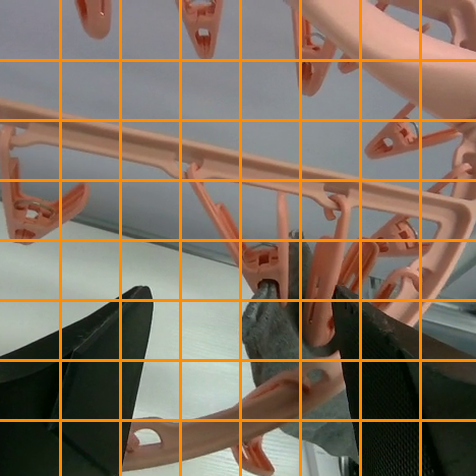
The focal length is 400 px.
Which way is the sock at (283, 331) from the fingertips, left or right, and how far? 20 millimetres to the right
